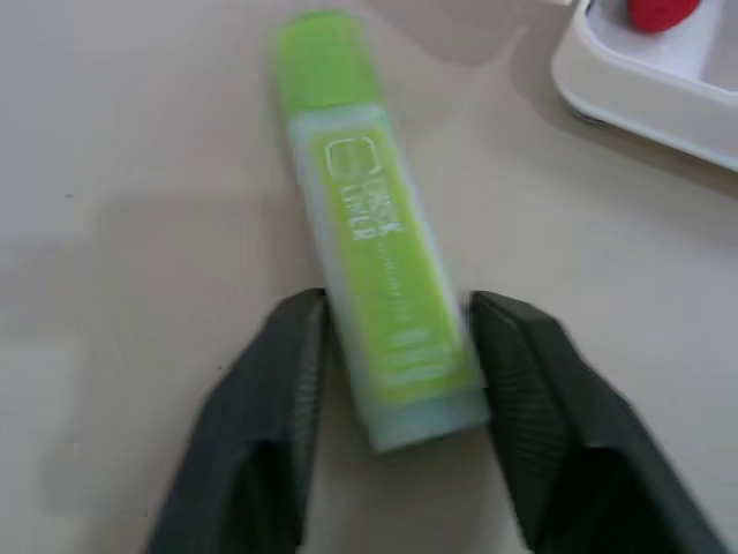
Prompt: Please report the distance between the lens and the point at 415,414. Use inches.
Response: The point at 415,414 sits about 3in away.

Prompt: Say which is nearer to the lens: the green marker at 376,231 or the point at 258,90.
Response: Should be the green marker at 376,231.

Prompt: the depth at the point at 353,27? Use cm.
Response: Around 12cm.

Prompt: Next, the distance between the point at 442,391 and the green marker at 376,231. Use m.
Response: I'd say 0.04m.

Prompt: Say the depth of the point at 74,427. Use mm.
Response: I'd estimate 92mm.

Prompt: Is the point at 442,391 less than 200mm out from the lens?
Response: Yes

